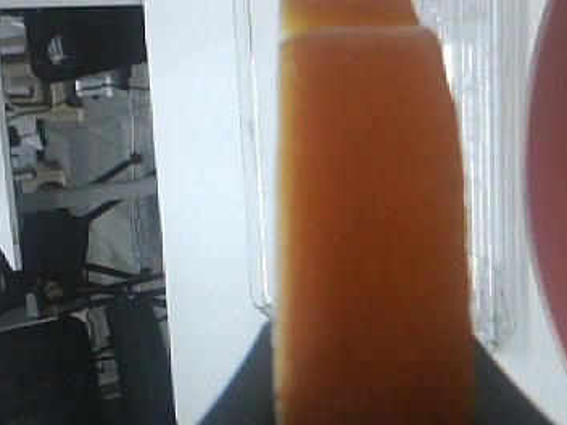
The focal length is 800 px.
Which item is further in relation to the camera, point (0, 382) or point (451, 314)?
point (0, 382)

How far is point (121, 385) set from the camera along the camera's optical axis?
2507 mm

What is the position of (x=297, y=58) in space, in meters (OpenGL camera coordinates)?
(0.001, 0.015, -0.079)

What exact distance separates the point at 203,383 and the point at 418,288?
612mm

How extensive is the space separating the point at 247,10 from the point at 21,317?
284.8 centimetres

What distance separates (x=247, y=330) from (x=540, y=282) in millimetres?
349

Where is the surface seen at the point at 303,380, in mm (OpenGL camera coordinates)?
(2, -16, -76)

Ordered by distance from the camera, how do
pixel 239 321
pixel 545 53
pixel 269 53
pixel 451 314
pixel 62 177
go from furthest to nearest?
pixel 62 177
pixel 239 321
pixel 269 53
pixel 545 53
pixel 451 314

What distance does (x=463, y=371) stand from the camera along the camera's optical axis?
7.7 cm

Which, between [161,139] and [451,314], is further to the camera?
[161,139]

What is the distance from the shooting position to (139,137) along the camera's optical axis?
384.9cm

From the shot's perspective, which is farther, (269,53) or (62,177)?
(62,177)

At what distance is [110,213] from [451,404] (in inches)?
157.99

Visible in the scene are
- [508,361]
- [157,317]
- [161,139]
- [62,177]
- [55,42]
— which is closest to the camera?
[508,361]

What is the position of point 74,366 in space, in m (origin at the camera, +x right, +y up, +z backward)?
(-0.722, -0.532, -2.928)

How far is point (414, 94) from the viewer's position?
0.252 feet

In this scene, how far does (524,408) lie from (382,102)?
39 mm

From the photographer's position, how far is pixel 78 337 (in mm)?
2913

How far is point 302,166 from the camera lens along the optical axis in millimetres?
76

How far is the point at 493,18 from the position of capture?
0.28 m

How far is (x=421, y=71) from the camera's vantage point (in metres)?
0.08

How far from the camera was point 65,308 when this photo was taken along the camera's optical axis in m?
2.92

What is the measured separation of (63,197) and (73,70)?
1.67 m
